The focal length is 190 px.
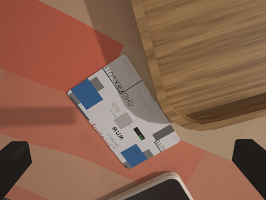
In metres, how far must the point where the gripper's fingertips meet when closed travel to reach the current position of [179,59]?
0.074

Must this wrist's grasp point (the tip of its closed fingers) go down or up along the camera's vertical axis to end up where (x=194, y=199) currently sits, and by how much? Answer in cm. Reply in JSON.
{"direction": "down", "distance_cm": 6.9}

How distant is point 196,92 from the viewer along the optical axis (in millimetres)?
142

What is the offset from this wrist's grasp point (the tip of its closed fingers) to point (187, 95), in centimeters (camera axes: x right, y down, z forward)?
(4.2, -3.0, 4.3)

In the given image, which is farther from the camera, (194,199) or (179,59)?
(194,199)

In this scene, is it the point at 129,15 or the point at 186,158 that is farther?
the point at 186,158

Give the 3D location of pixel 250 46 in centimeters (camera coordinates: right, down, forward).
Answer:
(8.2, -3.7, 13.2)

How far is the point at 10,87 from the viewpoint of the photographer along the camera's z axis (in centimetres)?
14.3

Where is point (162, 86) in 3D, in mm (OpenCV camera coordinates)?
(20, -9, 128)

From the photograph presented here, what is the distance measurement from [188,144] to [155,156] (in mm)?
31

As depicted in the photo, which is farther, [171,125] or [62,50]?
[171,125]

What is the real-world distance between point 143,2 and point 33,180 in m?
0.176

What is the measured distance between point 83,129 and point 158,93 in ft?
0.230

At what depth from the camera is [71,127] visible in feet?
0.507

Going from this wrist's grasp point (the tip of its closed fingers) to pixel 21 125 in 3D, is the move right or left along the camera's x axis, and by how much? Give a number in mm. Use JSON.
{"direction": "left", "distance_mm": 91}

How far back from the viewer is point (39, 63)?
0.137 metres

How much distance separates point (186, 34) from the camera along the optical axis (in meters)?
0.129

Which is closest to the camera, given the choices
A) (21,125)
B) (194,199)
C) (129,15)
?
(129,15)

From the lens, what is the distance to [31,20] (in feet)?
0.417

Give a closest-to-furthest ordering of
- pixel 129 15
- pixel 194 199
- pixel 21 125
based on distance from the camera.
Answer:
pixel 129 15 → pixel 21 125 → pixel 194 199

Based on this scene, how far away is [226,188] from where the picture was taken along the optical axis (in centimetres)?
17.8

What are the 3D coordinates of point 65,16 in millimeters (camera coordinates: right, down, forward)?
(-46, -56, 127)

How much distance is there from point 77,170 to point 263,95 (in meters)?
0.166

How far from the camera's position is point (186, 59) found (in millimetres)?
134

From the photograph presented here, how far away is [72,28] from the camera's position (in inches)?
5.09

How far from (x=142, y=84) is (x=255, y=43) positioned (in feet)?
0.273
